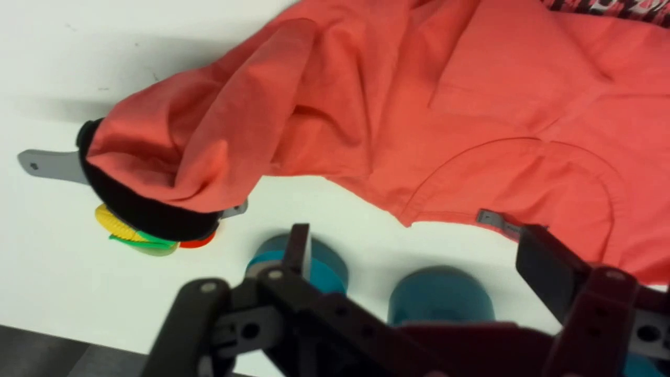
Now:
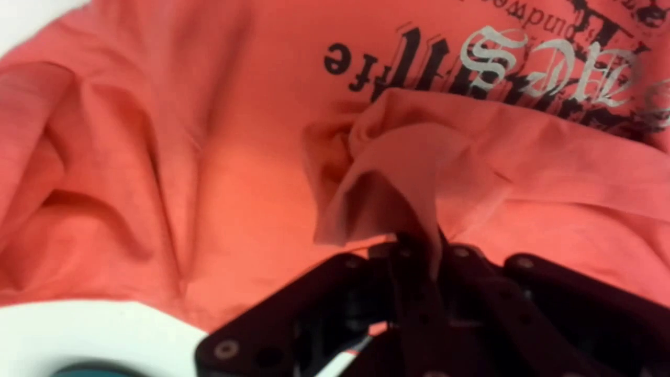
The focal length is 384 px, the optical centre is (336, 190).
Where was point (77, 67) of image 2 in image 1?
[321, 20]
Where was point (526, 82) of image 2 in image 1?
[638, 2]
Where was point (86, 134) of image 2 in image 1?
[321, 64]
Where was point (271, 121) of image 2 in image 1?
[442, 46]
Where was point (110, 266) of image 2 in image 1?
[329, 152]
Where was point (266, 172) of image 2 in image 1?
[435, 84]
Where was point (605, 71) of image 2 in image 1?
out of view
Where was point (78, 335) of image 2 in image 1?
[284, 213]
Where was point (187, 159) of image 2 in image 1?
[387, 76]
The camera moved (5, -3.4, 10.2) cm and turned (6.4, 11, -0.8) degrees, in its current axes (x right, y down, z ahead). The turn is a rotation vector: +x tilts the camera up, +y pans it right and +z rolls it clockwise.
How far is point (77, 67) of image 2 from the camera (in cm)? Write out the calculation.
Match in image 1: (321, 20)
Lens distortion: small
Corrected for the turn = (321, 20) rotated by (-6.4, -11, 0.8) degrees = (250, 65)
Disparity in x = 250 − 77 = 173 px
Pixels from centre = 250 − 336 = -86 px
Depth = (focal length × move right − pixels from centre × move ahead) / disparity = (384 × 5 − (-86) × 10.2) / 173 = (1920 − (-877.2)) / 173 = 2797.2 / 173 = 16.2 cm
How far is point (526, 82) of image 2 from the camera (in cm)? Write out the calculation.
Match in image 1: (638, 2)
Lens distortion: small
Corrected for the turn = (638, 2) rotated by (-6.4, -11, 0.8) degrees = (526, 74)
Disparity in y = 74 − 82 = -8 px, too small to triangulate
Depth ≈ 16.1 cm
